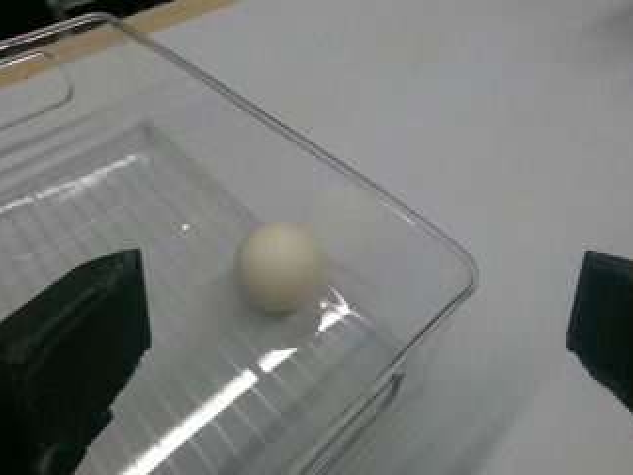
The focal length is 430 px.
(1) The point at column 473, row 248: how much farther than the point at column 414, row 446?
A: 3.5 centimetres B: 6.5 centimetres
Solution: B
(2) What's the z-distance of the point at column 402, row 95 from the camera?
A: 15.8 centimetres B: 33.7 centimetres
Solution: B
(3) How far back from the lens is the point at column 366, row 347?
A: 20.3 centimetres B: 2.3 centimetres C: 4.7 centimetres D: 9.8 centimetres
Solution: A
(4) need distance the point at column 473, row 248 to the point at column 501, row 408
A: 5.0 centimetres B: 8.8 centimetres
Solution: B
(5) the depth at the point at column 18, row 256?
A: 23.9 centimetres B: 69.4 centimetres C: 118.3 centimetres D: 40.7 centimetres
Solution: A
